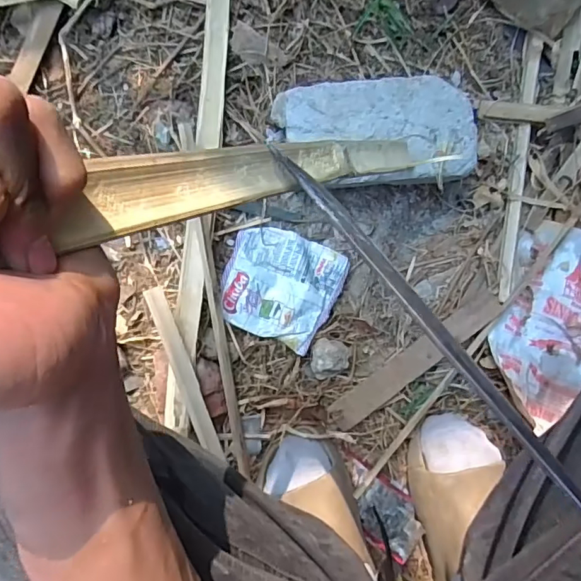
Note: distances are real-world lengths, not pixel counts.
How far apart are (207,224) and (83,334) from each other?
1.239 feet

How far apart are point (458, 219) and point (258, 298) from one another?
0.253 m

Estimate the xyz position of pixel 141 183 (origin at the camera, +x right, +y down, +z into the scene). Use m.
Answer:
(-0.059, -0.043, 0.196)

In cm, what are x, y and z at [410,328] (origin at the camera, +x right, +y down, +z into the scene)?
(14.1, 4.4, 56.2)

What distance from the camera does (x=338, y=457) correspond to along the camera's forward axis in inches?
22.03

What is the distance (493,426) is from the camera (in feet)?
1.841

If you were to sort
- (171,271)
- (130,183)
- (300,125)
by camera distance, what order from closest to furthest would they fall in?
(130,183) → (300,125) → (171,271)

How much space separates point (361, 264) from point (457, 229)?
0.399ft

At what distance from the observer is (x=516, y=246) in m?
0.569

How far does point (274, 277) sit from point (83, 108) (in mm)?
278

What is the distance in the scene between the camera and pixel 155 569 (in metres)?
0.203

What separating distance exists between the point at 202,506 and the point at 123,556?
0.145 metres

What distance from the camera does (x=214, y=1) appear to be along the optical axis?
0.523 meters

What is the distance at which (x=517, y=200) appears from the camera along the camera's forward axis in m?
0.552

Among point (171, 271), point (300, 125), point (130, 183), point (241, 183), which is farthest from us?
point (171, 271)

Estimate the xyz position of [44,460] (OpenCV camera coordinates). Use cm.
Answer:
(-8.1, 5.6, 16.1)

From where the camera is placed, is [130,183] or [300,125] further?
[300,125]

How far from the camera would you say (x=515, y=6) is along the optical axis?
0.550 meters

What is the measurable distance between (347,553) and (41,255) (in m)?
0.433

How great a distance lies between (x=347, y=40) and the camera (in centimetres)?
54.1

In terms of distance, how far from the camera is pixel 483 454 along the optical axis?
0.539m

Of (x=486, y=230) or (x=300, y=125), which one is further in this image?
(x=486, y=230)

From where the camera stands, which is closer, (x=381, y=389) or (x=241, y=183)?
(x=241, y=183)
